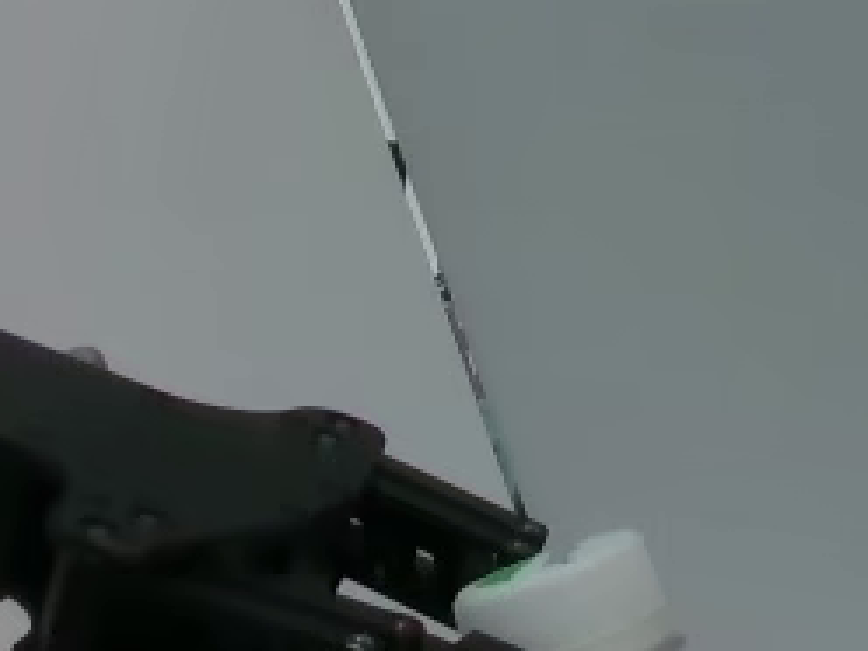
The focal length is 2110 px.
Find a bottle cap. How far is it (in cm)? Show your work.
Pixel: (586, 614)
Endpoints: (509, 642), (660, 587)
Apparent size = √((660 - 509)² + (642 - 587)²) = 161 px
Actual size ≈ 2.5 cm
Depth = focal length × actual size / apparent size = 2110 × 2.5 / 161 = 32.8 cm
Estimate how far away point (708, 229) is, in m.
0.805
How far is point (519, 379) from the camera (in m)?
0.933
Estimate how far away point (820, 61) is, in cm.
73.5
